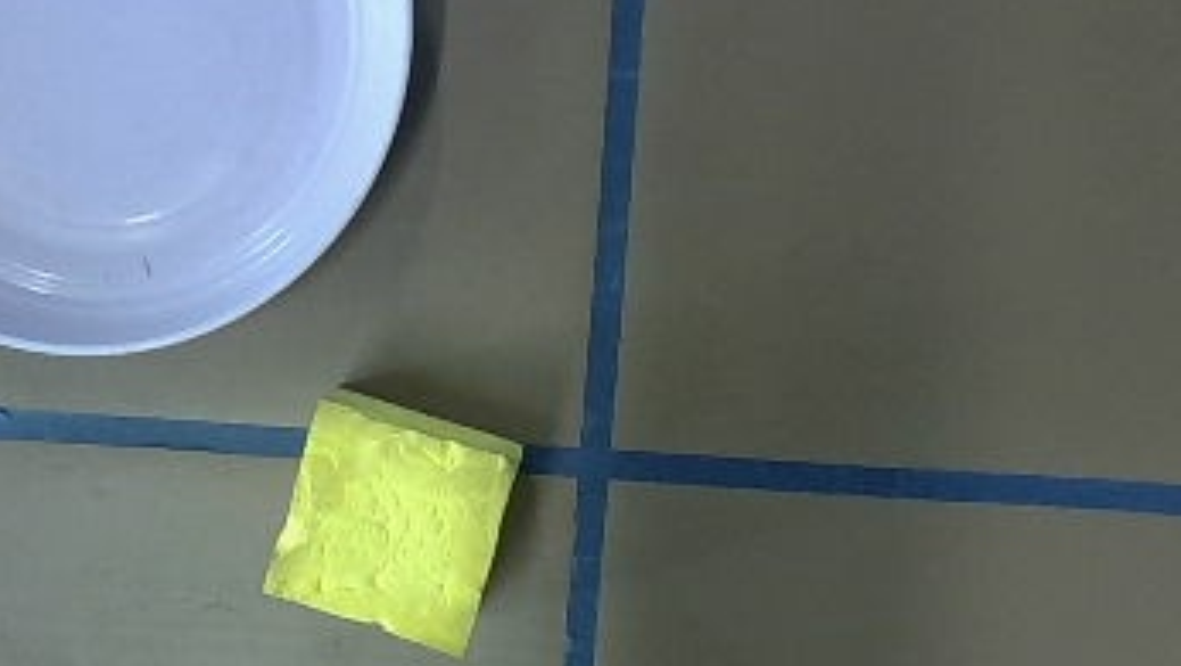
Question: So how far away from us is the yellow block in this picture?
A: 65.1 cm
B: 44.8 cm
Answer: B: 44.8 cm

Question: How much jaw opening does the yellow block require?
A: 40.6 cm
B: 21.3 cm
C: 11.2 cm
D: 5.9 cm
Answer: D: 5.9 cm

